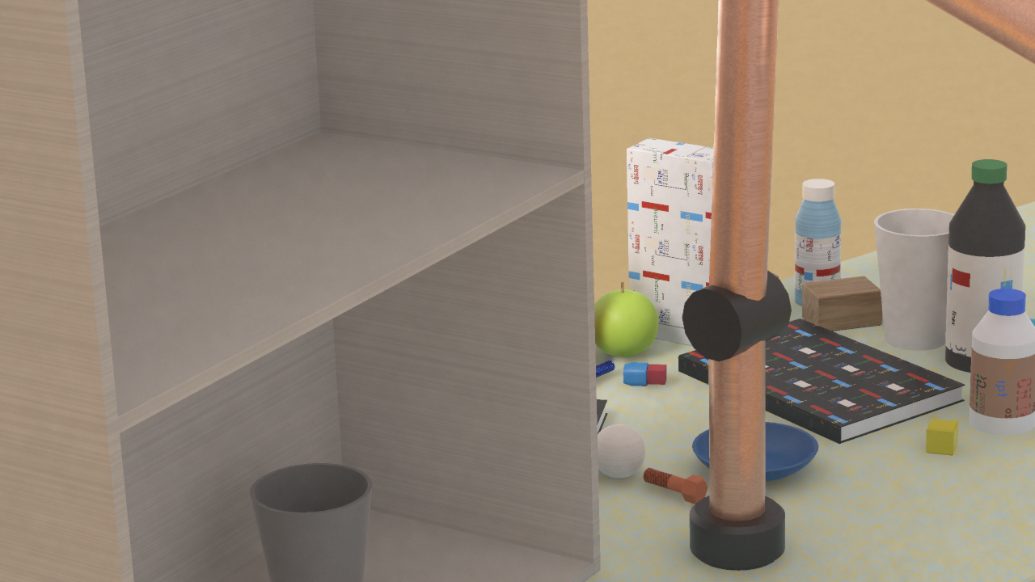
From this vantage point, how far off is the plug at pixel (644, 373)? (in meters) About 2.10 m
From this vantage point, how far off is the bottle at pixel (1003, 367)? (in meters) About 1.96 m
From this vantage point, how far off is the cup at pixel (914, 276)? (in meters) About 2.14 m
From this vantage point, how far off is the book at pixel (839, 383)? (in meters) About 2.06 m
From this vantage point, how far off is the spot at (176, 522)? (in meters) About 1.70 m
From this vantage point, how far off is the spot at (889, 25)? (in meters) About 7.14 m
